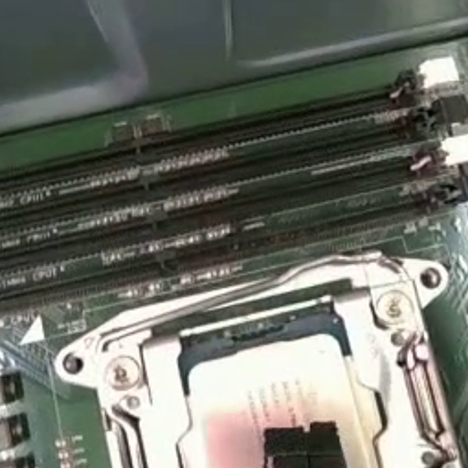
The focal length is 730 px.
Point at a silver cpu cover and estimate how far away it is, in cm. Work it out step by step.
Position in the image: (322, 342)
Edge pixels: (113, 465), (439, 378)
Apparent size = √((439 − 113)² + (465 − 378)²) = 337 px
Real size ≈ 8.3 cm
Depth = focal length × real size / apparent size = 730 × 8.3 / 337 = 18.0 cm
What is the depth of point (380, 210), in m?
0.19
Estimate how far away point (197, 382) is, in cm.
17.7
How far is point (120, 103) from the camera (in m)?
0.20
